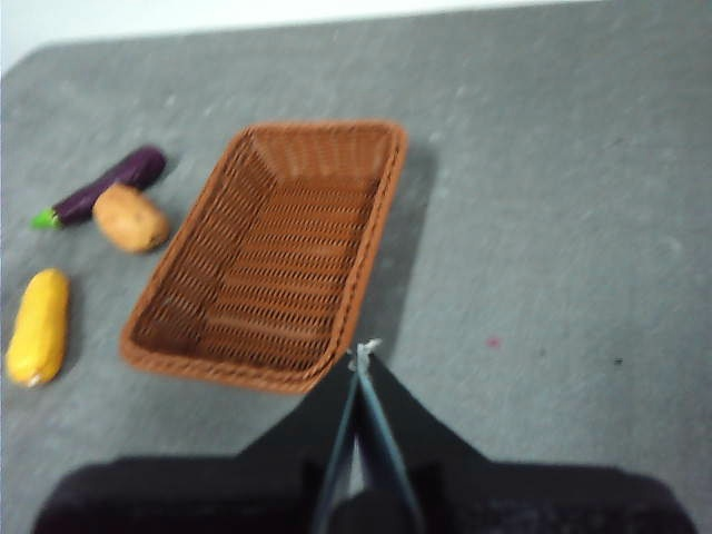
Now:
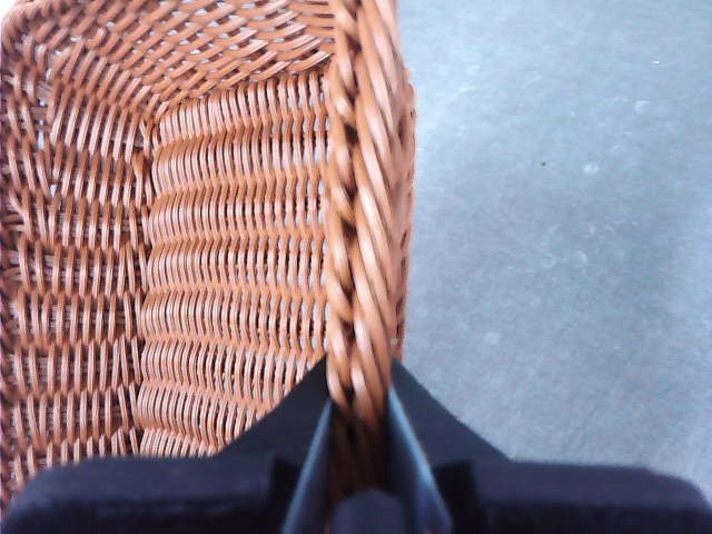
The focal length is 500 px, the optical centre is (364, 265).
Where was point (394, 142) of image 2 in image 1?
moved
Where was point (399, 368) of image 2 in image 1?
on the gripper
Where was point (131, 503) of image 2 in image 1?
on the gripper
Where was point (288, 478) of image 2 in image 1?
on the gripper
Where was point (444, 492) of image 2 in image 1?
on the gripper
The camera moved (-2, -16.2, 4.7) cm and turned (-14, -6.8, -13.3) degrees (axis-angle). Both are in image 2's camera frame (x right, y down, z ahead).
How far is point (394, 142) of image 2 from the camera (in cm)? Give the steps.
Same point in image 1: it moved, so can't triangulate
Depth ≈ 10.4 cm
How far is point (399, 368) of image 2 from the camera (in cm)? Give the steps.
Same point in image 1: it moves with the camera, so can't triangulate
Depth ≈ 11.8 cm
